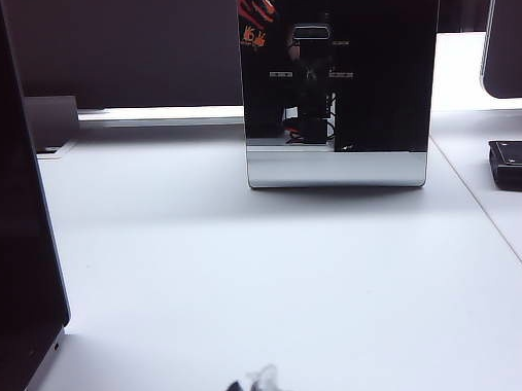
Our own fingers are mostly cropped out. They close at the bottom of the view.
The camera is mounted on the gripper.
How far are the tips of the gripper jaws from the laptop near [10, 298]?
~27.1 centimeters
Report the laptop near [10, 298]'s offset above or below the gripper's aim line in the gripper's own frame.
down: 13.0 centimeters
